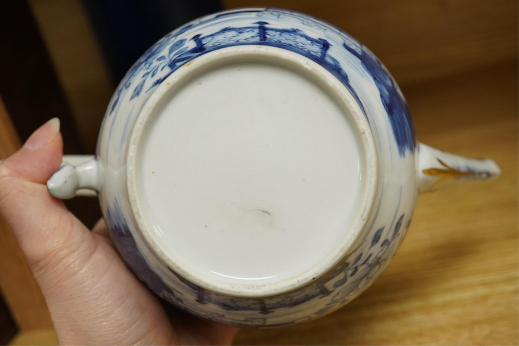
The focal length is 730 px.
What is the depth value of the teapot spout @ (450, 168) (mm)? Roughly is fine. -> 309
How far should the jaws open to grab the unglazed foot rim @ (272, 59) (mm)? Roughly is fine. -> 93
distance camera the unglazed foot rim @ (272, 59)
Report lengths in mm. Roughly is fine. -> 271
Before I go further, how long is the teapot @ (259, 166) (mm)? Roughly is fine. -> 170
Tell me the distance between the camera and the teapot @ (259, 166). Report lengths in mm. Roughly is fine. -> 272
